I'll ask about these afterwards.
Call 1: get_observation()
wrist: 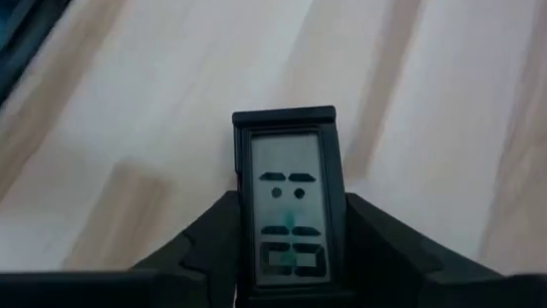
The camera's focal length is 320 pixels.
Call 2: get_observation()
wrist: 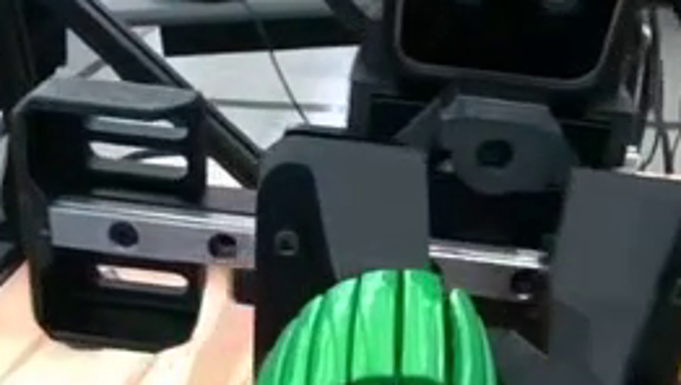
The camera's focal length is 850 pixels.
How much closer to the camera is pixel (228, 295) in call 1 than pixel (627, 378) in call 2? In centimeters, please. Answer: 6.8
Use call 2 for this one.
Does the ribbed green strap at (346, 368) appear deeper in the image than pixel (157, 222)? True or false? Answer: false
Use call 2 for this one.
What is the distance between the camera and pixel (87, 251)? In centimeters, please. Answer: 17.3
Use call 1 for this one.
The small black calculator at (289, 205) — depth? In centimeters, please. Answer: 9.3
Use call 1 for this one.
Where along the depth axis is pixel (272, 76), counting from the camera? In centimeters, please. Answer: 12.6
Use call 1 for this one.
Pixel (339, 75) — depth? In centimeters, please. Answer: 12.6
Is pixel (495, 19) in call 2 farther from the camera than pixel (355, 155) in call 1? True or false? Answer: true
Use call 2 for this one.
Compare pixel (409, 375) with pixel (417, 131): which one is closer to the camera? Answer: pixel (409, 375)
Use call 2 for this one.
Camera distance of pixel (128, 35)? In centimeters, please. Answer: 55.2
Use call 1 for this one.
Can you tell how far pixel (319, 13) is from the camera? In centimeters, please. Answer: 13.3
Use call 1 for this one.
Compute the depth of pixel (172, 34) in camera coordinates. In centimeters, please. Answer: 13.0
